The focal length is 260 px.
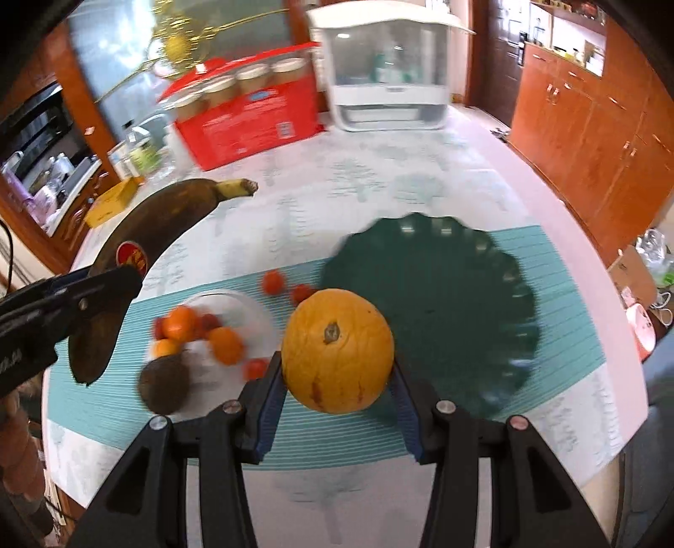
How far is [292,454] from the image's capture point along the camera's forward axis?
0.660ft

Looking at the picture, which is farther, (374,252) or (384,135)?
(384,135)

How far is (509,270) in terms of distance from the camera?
0.804 ft

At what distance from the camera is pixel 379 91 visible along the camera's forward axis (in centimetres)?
37.6

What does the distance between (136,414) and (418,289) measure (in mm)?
381

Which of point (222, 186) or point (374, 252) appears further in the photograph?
point (374, 252)

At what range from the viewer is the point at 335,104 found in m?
0.41

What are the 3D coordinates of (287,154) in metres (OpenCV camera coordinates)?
(-0.100, -0.270, 0.457)

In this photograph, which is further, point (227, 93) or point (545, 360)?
point (227, 93)

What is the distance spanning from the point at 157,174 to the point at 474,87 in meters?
3.29

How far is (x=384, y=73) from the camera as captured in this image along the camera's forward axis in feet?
1.19

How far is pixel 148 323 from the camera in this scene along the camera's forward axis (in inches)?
11.53

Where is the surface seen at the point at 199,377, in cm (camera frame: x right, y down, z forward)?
(-15.6, 9.8, 24.9)

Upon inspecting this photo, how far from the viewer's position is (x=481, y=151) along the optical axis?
41.1cm

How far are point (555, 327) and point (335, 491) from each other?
29.8cm

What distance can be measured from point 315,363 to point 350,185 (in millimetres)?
342

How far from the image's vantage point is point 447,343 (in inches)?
9.05
